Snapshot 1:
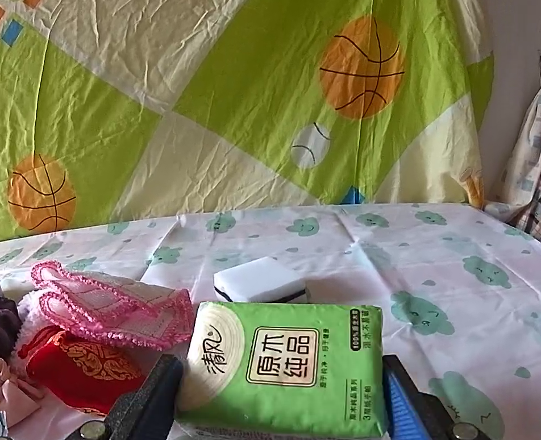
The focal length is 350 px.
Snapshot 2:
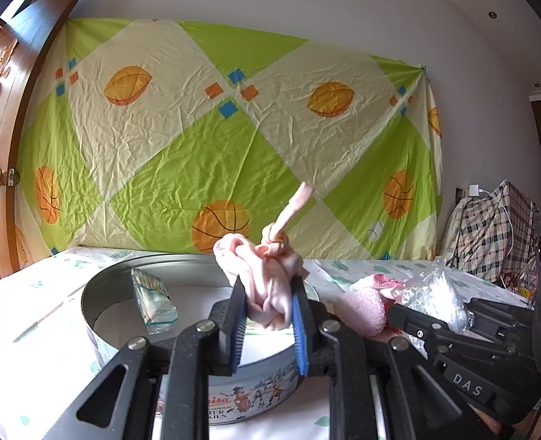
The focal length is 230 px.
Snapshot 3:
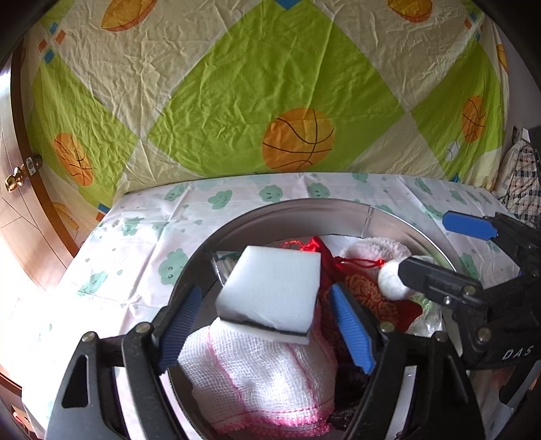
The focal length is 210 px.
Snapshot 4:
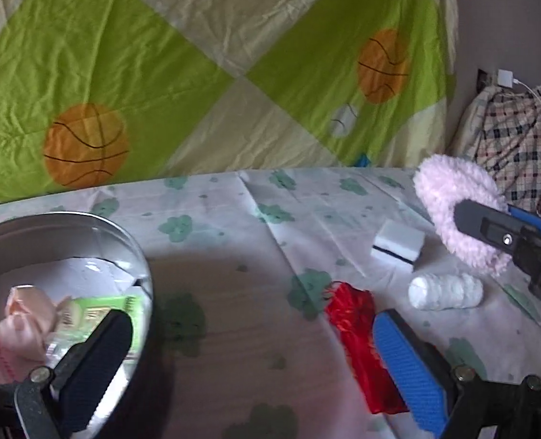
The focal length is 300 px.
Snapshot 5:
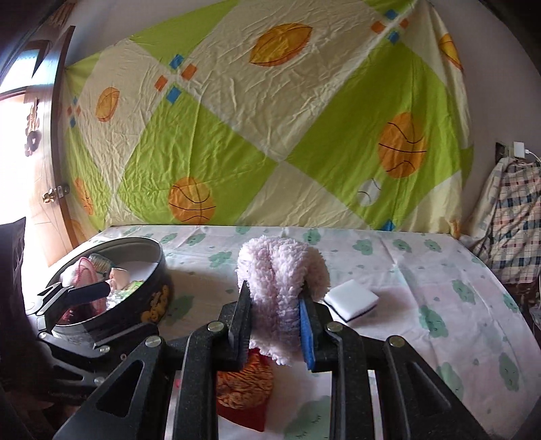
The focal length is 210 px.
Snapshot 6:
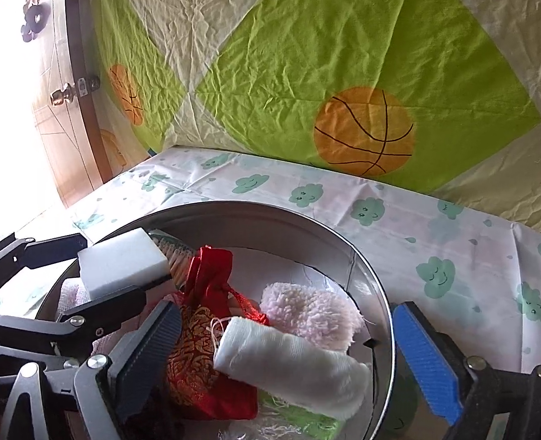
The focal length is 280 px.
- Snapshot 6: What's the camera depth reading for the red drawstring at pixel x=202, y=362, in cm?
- Around 13.5cm.
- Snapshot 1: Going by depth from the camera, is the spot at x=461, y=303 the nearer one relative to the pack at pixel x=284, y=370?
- nope
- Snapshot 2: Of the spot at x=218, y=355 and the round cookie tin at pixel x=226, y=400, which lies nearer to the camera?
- the spot at x=218, y=355
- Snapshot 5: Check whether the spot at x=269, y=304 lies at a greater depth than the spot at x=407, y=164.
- nope
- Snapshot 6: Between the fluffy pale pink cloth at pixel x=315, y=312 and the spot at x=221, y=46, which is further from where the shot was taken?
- The spot at x=221, y=46 is farther.
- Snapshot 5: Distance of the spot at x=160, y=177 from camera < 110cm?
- yep
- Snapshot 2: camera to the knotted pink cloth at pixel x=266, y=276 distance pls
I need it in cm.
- It's roughly 10.5cm from the lens.
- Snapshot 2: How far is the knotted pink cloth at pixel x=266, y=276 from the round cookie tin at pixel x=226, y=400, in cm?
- The distance is about 10.0cm.
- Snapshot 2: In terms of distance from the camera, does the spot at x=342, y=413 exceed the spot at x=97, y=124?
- nope
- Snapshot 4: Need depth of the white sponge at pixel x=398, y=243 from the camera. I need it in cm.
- About 29.6cm from the camera.
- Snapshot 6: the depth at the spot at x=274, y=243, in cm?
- 27.0cm.
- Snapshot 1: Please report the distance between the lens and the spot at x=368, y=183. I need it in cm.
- 54.0cm, roughly.
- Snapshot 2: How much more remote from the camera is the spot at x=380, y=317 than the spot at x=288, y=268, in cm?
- The gap is 12.9cm.
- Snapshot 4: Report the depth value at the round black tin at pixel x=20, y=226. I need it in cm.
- Maybe 21.8cm.
